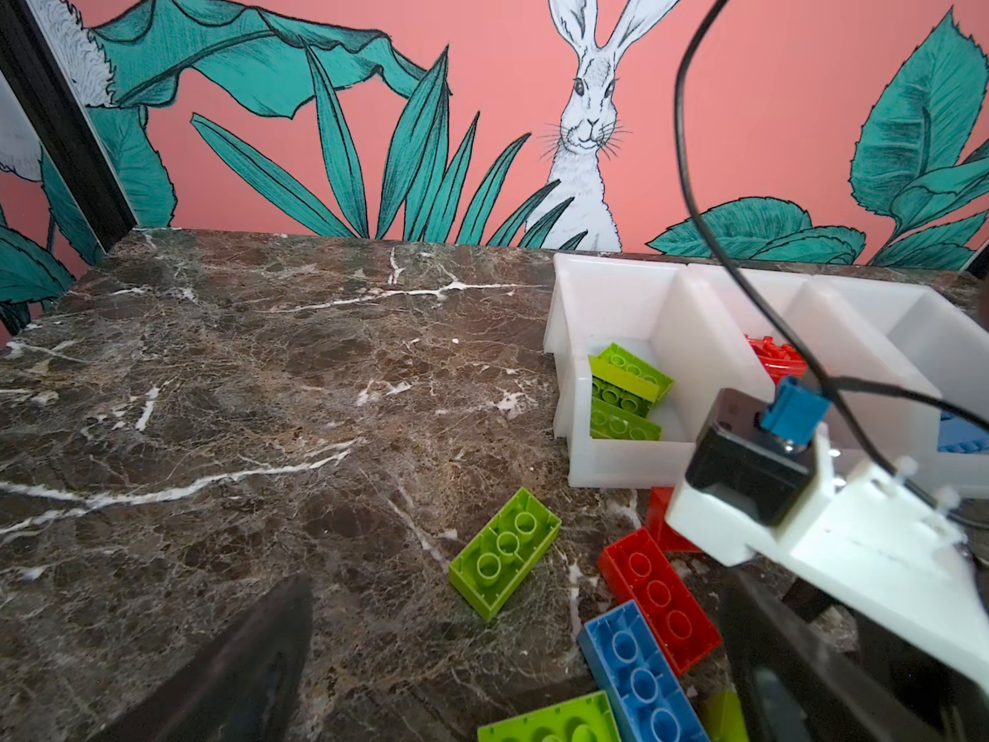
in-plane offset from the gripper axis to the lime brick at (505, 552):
left by 0.1 cm, then down by 12.0 cm
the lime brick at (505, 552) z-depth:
24.7 cm
